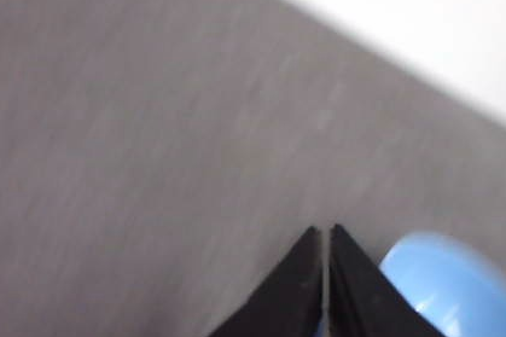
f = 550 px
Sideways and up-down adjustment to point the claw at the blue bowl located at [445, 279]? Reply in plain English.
7.9 cm to the right and 16.6 cm down to line up with the blue bowl.
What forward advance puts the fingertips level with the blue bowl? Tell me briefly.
About 20.2 cm, forward only.
